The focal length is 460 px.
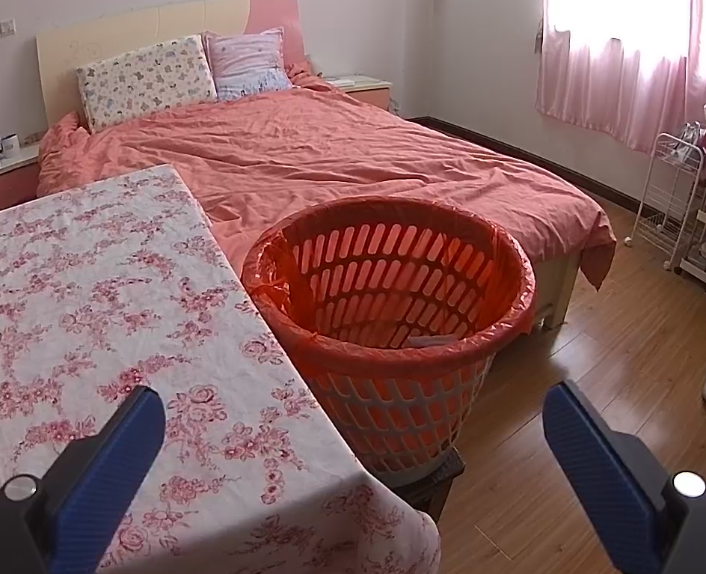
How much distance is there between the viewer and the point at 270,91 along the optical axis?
2.201 metres

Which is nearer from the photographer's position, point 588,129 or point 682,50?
point 682,50

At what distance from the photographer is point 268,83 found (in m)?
2.215

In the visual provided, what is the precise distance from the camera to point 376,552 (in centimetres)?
27.1

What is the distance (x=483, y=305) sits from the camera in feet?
1.687

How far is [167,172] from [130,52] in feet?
6.098

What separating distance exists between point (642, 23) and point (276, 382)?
250.6cm

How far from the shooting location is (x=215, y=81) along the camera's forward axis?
2.117 m

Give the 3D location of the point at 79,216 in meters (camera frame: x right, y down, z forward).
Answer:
(-0.352, -0.087, 0.513)

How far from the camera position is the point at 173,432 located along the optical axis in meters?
0.261

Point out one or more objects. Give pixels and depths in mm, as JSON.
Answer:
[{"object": "bin", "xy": [387, 294], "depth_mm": 607}]

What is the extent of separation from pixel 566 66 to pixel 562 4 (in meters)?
0.378

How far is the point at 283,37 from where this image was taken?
2.336 meters

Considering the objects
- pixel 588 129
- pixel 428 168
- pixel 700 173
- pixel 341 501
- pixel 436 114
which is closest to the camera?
pixel 341 501

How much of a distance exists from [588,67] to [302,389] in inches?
101.67

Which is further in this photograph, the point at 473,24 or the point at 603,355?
the point at 473,24

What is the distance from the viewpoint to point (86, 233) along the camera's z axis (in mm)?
475

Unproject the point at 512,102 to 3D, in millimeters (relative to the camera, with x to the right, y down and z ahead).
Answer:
(1037, -1189, 2685)
